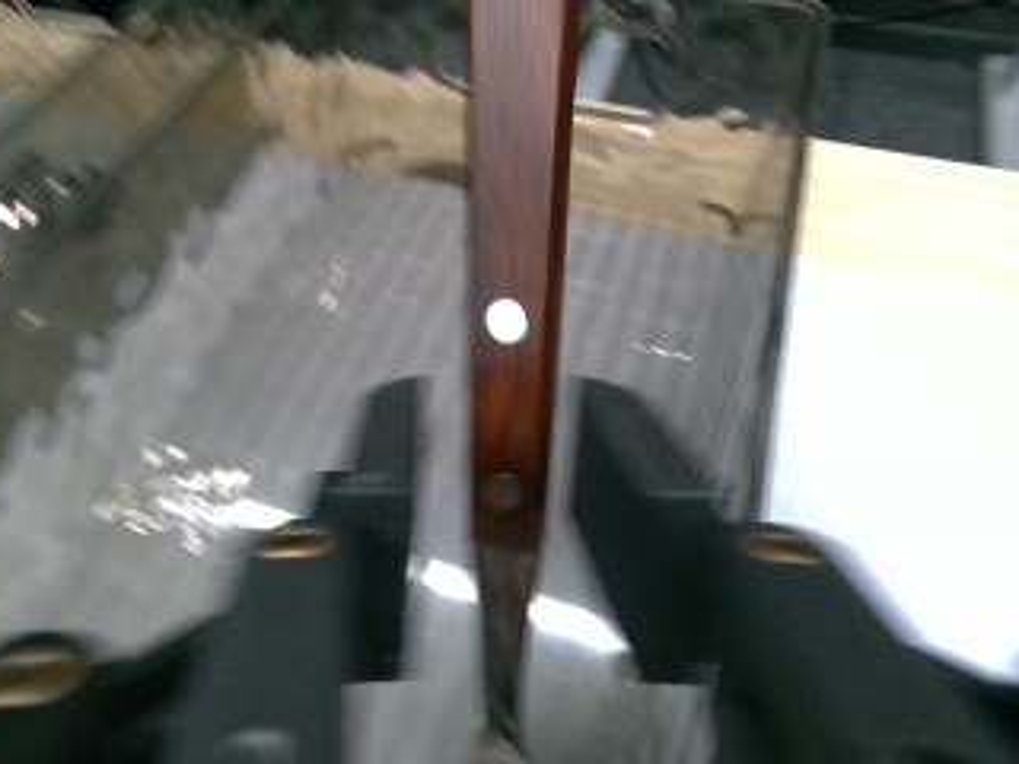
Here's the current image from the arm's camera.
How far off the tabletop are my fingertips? The drop is 8.1 cm.
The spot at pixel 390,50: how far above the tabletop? It's 4.0 cm up.
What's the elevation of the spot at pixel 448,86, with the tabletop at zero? It's 2.9 cm up.
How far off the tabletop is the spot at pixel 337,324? It's 0.0 cm up.
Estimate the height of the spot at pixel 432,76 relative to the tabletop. It's 3.3 cm up.
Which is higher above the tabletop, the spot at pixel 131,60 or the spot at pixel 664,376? The spot at pixel 131,60 is higher.
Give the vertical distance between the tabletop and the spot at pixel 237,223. Its height is 2.4 cm.
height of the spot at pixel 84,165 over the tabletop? Its height is 5.1 cm.
